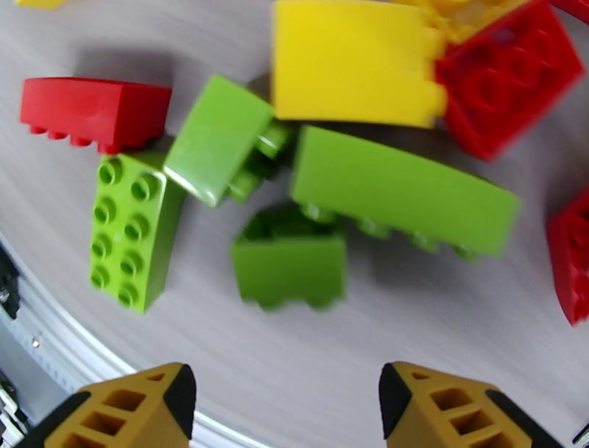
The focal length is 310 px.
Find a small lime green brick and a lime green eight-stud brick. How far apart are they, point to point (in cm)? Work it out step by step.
Small lime green brick: pixel (289, 267), depth: about 8.4 cm
Lime green eight-stud brick: pixel (129, 228), depth: about 10.1 cm
Offset across the image: about 5.9 cm
Depth offset = 10.1 - 8.4 = 1.7 cm
Total distance = sqrt(offset across the image^2 + depth offset^2) = sqrt(5.9^2 + 1.7^2) = 6.1 cm
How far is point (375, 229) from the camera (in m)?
0.079
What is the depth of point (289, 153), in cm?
10.3
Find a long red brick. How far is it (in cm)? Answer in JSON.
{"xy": [92, 114], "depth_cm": 7.7}
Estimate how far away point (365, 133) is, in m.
0.098
